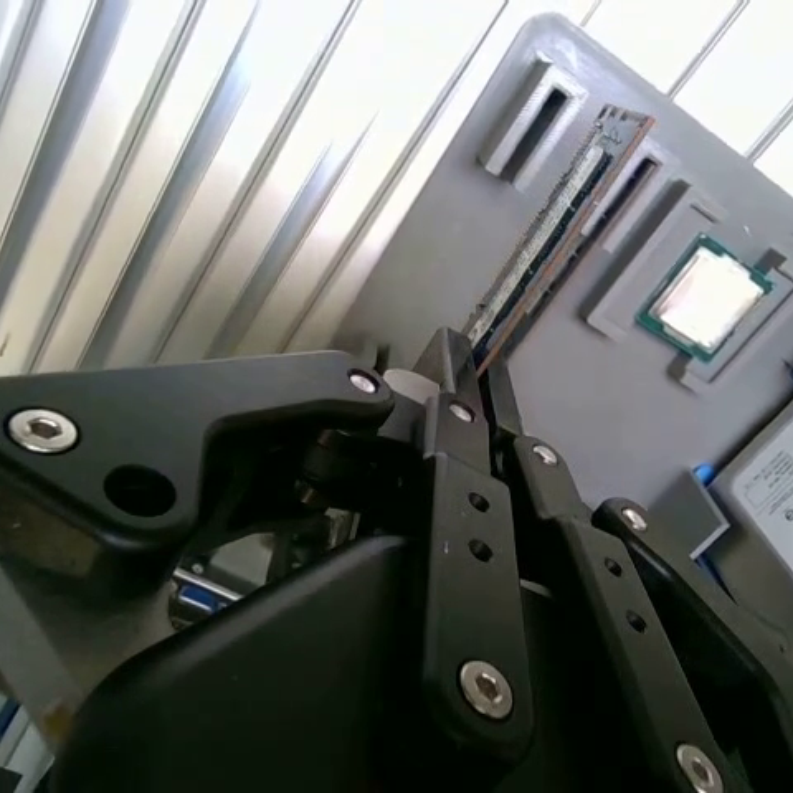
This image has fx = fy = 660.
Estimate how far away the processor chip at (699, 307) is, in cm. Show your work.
True size ≈ 3.5 cm
Opposite edges: (674, 342), (735, 260)
Size in the image = √((735 - 674)² + (342 - 260)²) = 102 px
Depth = focal length · true size / size in the image = 660 · 3.5 / 102 = 22.6 cm
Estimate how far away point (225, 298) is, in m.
0.246
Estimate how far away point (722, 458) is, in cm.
28.1
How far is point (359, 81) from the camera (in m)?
0.212
